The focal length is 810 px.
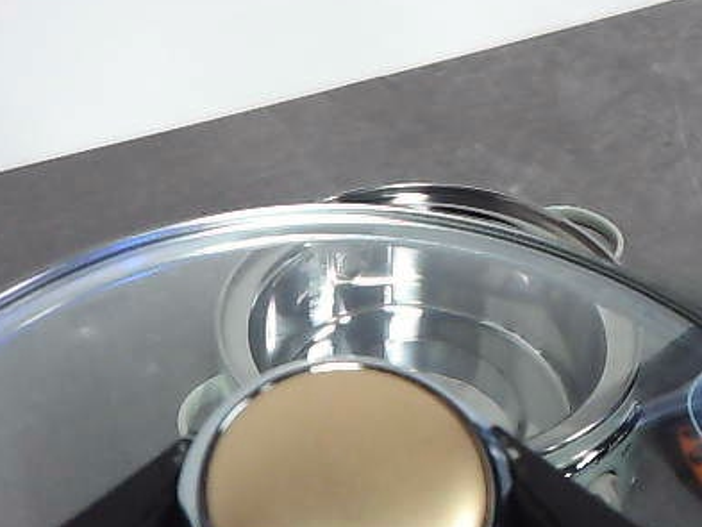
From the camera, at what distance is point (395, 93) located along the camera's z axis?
946mm

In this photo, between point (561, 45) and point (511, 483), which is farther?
point (561, 45)

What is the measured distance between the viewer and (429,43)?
99.4cm

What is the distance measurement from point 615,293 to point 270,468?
13.9 centimetres

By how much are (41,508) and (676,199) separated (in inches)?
27.66

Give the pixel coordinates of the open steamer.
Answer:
(422, 317)

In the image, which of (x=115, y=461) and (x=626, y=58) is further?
(x=626, y=58)

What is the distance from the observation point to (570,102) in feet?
2.994

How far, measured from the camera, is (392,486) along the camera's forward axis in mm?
99

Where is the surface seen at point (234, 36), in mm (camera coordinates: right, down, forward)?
(-124, -242, 876)

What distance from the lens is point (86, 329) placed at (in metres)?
0.194

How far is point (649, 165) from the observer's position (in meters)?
0.808

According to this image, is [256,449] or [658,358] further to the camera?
[658,358]

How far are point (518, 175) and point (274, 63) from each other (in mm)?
309

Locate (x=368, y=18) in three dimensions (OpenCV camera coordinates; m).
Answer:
(0.020, -0.279, 0.937)

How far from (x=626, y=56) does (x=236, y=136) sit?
1.584 feet

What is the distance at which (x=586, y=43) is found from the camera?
102.9 centimetres

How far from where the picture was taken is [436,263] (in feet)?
0.707
